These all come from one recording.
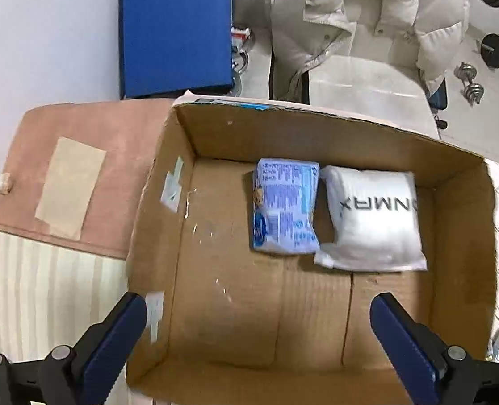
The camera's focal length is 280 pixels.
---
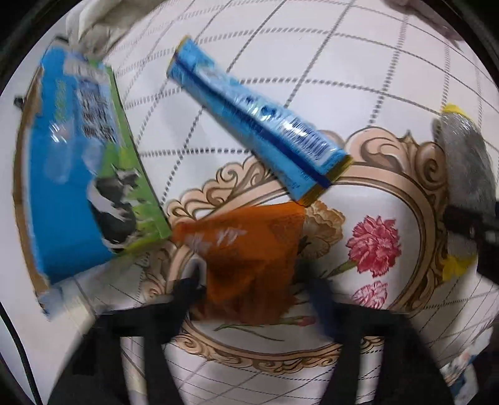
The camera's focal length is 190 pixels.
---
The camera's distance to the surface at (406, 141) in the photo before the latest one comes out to 227 mm.
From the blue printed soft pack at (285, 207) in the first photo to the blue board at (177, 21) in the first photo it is 605 mm.
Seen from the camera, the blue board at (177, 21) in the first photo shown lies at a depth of 575 mm.
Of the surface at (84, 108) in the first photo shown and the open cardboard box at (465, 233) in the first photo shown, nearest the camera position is the open cardboard box at (465, 233) in the first photo shown.
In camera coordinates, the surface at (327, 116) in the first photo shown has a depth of 218 mm.
